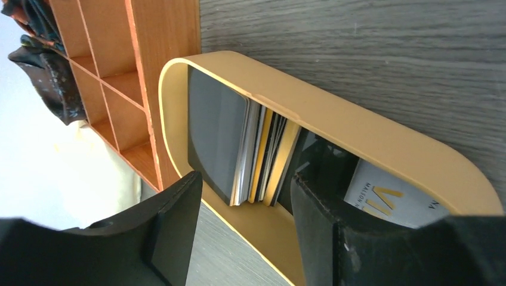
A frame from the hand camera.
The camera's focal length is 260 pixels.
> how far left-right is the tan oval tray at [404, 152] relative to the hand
It comes to 0.059 meters to the right.
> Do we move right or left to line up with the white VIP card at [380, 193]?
Right.
